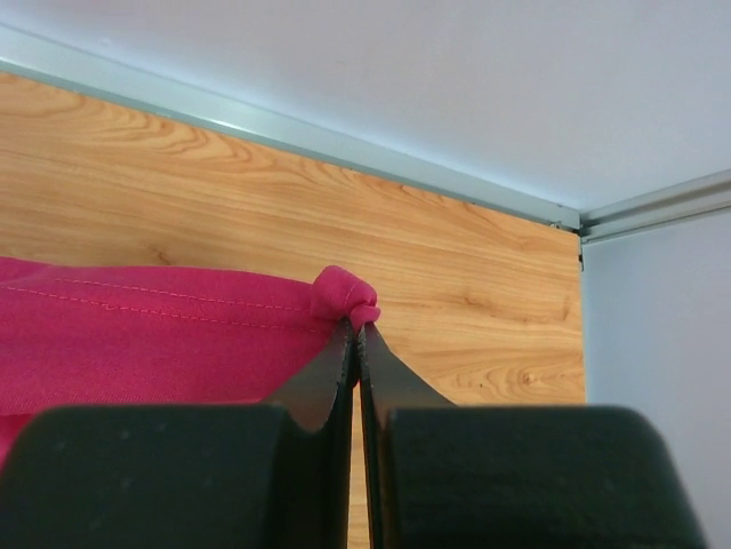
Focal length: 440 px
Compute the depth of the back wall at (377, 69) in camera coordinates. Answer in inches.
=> 10.9 in
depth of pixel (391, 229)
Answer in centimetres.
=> 35.0 cm
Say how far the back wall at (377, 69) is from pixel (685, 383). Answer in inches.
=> 15.9 in
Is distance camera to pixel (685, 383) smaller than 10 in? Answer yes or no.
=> no
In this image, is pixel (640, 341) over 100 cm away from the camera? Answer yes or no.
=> no
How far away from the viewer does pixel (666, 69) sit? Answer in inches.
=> 10.5 in
